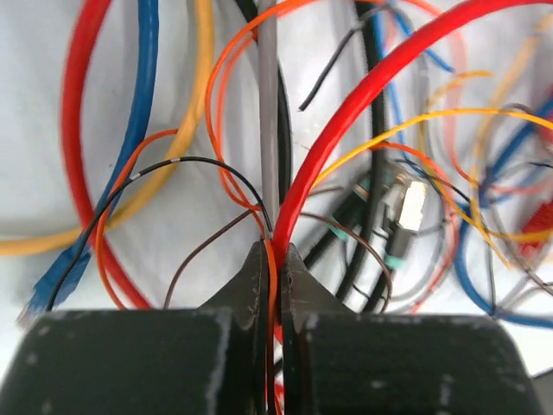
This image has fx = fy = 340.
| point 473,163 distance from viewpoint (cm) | 18 |
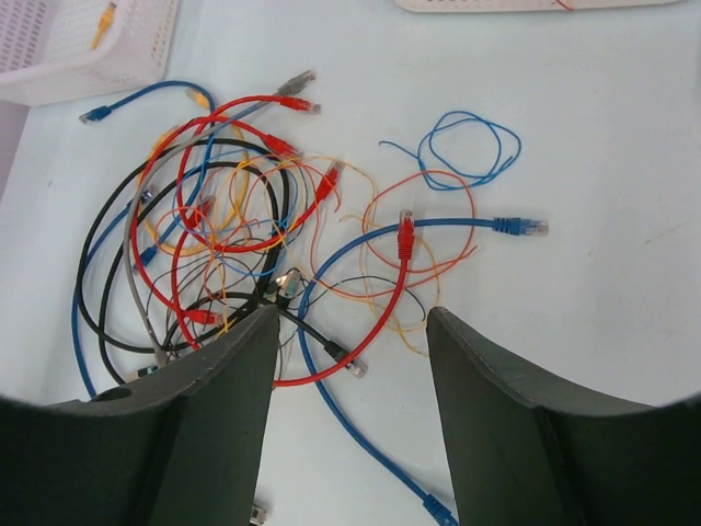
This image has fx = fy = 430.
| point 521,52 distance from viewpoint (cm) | 40 |
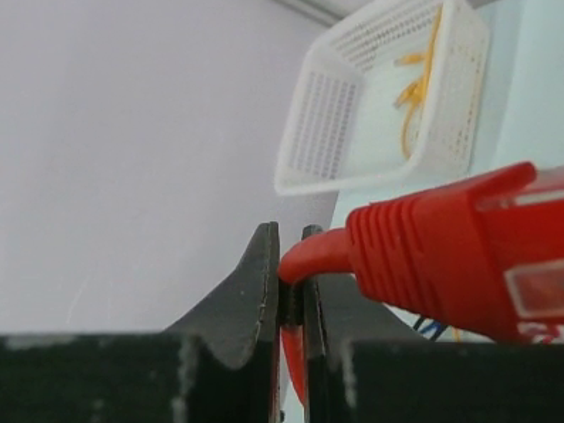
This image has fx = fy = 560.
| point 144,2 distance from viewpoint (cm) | 79 |
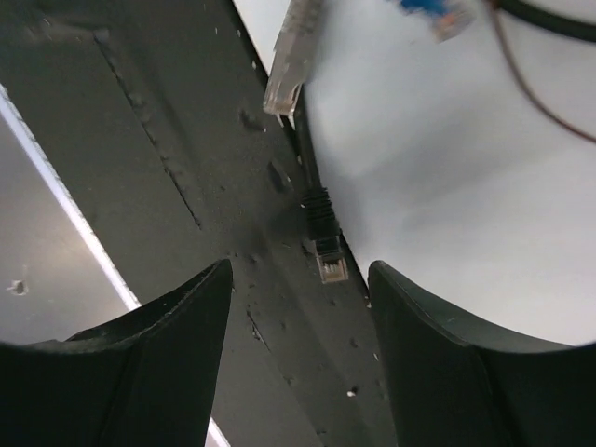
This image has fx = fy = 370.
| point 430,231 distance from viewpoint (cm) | 16 |
